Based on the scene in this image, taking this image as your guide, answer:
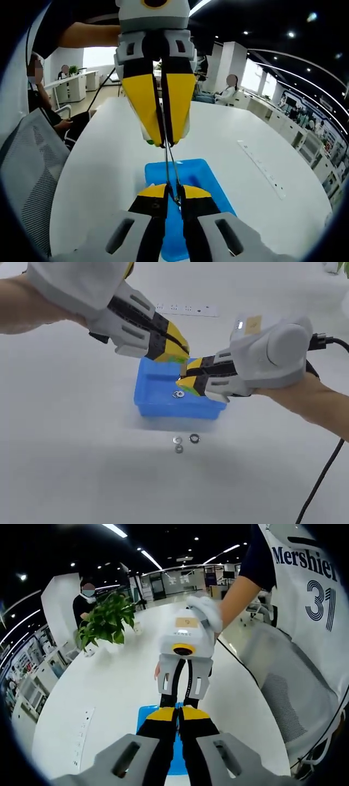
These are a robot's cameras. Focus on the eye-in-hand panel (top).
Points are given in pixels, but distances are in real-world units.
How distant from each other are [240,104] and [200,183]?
3283 mm

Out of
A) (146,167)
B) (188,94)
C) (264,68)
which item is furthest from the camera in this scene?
(264,68)

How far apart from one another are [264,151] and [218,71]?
430.6cm

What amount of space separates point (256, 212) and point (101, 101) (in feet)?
10.133

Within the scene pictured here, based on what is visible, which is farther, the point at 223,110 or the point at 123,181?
the point at 223,110

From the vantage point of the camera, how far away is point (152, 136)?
6.5 centimetres

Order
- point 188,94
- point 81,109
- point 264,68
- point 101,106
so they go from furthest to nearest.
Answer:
point 264,68 > point 81,109 > point 101,106 > point 188,94

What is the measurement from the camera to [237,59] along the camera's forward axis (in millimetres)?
3000

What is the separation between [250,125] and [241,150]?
1.120ft

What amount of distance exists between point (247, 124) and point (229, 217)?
712 mm

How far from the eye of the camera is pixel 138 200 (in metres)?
0.071

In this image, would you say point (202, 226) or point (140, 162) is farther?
point (140, 162)

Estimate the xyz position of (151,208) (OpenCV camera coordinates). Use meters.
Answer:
(-0.016, 0.051, 0.064)

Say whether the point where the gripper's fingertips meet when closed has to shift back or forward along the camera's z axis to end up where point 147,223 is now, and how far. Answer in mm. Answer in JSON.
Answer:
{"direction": "back", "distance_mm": 80}

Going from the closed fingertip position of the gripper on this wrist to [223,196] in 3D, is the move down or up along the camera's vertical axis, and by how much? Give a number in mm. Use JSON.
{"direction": "down", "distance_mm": 44}

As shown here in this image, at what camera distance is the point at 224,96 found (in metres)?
1.865

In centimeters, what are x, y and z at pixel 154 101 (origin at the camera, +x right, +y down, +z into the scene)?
(-1.2, -1.9, 6.7)

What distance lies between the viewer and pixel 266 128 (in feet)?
2.141

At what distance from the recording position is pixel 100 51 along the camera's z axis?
8.859 ft

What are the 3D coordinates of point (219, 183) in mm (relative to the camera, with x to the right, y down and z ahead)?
(105, 119, 242)

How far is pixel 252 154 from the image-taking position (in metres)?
0.359

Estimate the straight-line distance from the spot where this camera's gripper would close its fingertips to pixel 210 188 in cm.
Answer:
10.2

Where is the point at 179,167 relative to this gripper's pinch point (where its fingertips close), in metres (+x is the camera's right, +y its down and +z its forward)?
(0.003, 0.005, 0.092)

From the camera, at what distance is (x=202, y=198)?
0.261 feet

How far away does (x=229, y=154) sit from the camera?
0.338 metres

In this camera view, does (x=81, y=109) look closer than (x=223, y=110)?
No

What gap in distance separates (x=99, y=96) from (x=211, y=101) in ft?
9.510
